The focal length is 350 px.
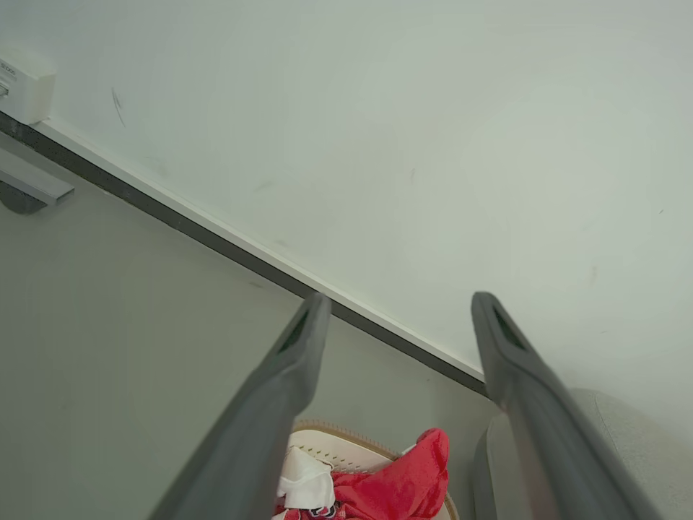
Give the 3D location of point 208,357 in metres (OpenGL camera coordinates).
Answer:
(-0.228, -0.163, -0.611)

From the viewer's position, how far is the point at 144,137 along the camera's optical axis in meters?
0.675

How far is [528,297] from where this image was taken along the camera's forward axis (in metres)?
0.729

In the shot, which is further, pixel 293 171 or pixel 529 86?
pixel 293 171

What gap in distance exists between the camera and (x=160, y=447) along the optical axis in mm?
483

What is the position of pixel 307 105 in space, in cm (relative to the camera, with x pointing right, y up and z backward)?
(-6.2, 25.1, -59.8)

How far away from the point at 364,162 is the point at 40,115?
0.565 m

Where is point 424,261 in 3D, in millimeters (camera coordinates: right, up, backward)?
(164, -4, -723)

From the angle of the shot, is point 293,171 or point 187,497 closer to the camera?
point 187,497

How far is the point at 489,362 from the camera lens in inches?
3.27

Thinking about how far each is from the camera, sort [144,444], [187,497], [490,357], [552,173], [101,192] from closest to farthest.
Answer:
[187,497]
[490,357]
[144,444]
[552,173]
[101,192]

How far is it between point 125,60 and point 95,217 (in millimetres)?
274

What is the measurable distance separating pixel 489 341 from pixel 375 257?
65.4cm

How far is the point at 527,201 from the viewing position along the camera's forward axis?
61.7cm

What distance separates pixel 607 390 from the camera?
84.6cm

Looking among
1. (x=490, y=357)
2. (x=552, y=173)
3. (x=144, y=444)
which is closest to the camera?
(x=490, y=357)

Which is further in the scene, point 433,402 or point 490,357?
point 433,402

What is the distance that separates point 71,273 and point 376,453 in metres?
0.540

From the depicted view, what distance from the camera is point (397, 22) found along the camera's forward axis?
0.512 m

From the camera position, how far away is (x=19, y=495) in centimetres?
38.6

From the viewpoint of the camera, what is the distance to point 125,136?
0.678 metres

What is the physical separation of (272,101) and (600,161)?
22.10 inches

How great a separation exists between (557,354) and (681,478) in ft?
1.248
